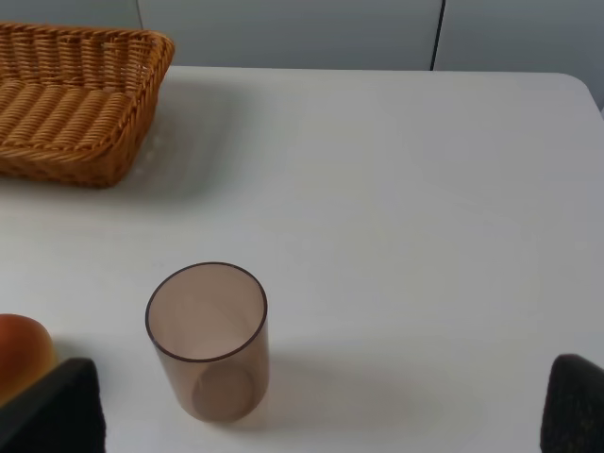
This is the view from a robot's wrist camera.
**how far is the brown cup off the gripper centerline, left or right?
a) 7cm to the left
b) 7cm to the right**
a

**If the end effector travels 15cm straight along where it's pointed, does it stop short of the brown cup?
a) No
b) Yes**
b

